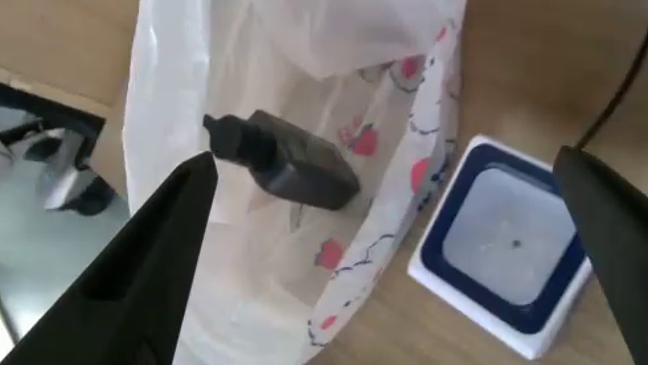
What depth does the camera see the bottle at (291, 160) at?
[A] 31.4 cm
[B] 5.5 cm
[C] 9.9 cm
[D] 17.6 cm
A
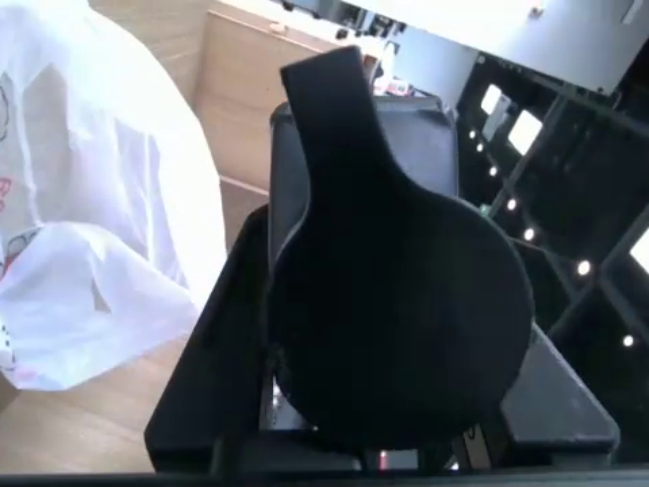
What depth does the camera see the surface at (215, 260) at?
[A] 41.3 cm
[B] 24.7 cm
A
